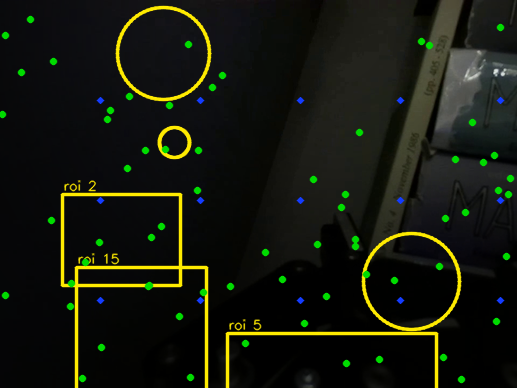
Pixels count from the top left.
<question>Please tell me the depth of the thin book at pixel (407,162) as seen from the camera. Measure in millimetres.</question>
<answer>about 142 millimeters</answer>
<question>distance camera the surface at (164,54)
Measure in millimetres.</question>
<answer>about 140 millimeters</answer>
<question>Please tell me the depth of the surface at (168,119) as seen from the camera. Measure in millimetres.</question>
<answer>about 155 millimeters</answer>
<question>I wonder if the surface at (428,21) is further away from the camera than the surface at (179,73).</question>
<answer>yes</answer>
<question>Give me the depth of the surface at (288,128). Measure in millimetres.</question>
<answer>about 323 millimeters</answer>
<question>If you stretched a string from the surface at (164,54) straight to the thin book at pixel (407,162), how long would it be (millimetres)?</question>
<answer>about 102 millimeters</answer>
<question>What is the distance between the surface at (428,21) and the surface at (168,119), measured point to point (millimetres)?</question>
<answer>about 248 millimeters</answer>
